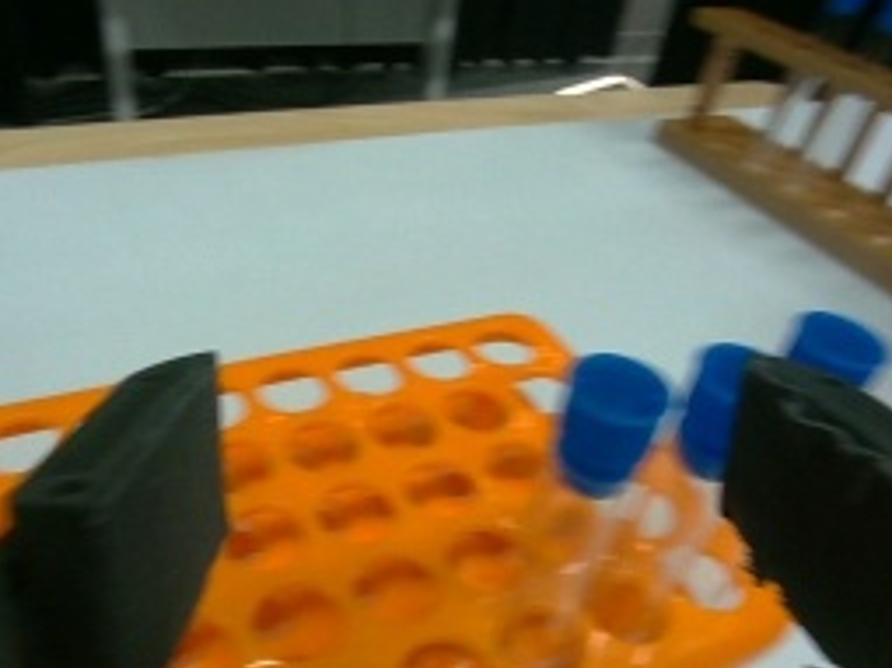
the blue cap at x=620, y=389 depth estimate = 114 millimetres
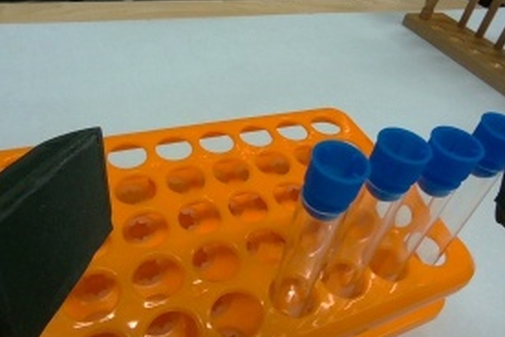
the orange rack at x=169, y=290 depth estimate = 144 millimetres
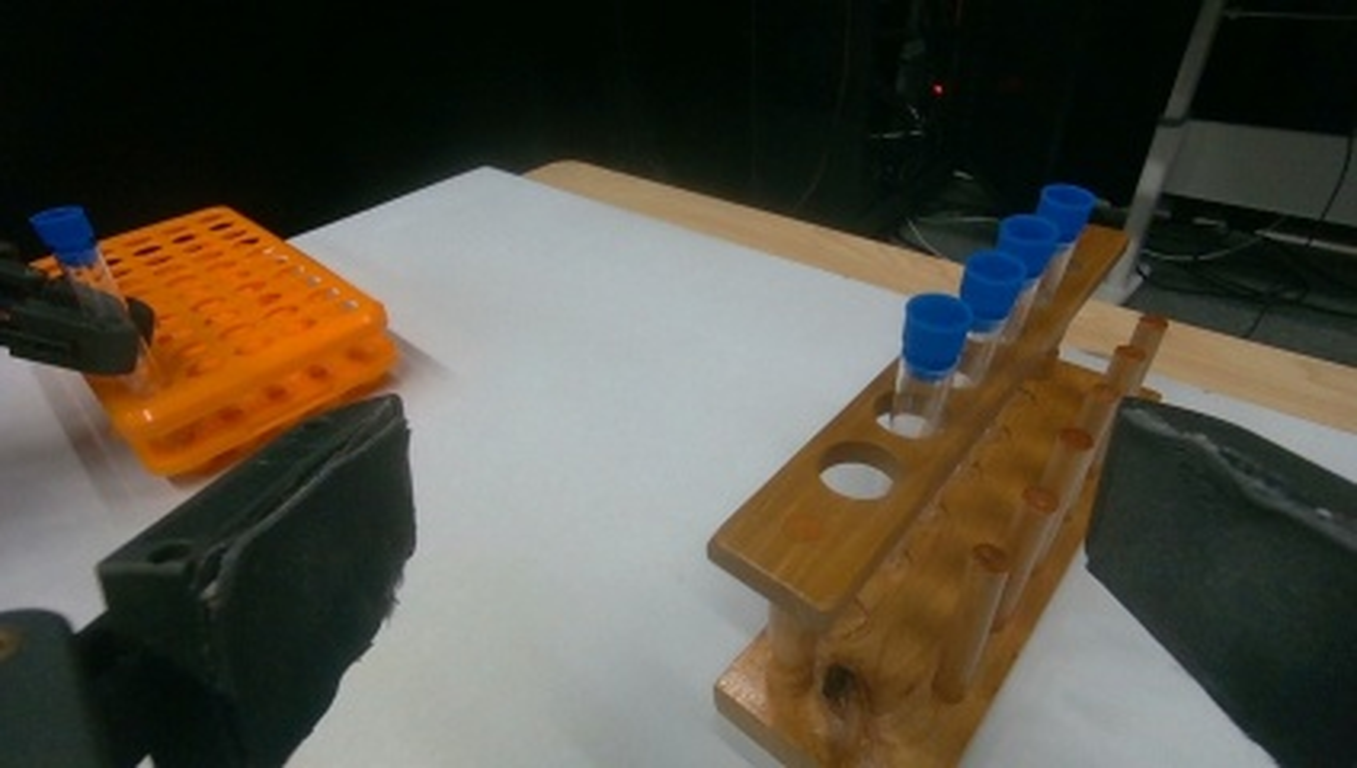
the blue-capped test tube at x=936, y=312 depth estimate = 180 millimetres
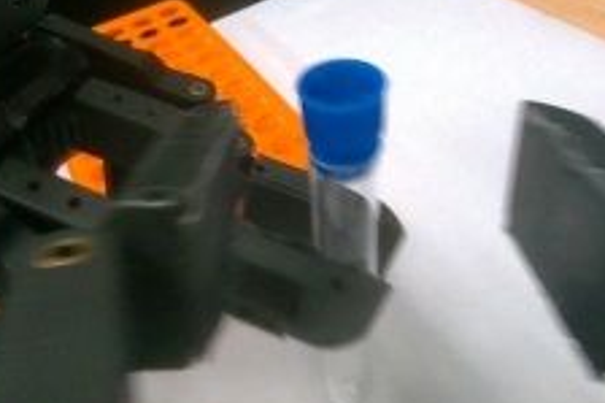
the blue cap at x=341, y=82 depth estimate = 110 millimetres
